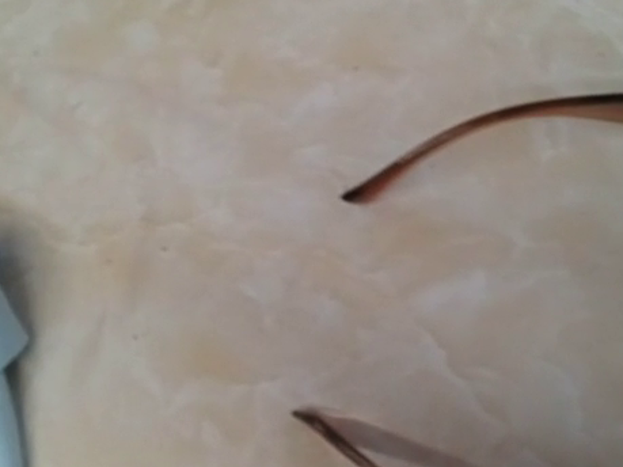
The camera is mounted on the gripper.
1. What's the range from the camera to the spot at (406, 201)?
21.7 cm
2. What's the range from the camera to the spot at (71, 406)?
20.5 cm
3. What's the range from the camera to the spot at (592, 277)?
20.0 cm
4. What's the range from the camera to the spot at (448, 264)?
20.8 cm
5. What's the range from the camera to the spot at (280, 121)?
23.5 cm
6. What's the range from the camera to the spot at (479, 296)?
20.2 cm
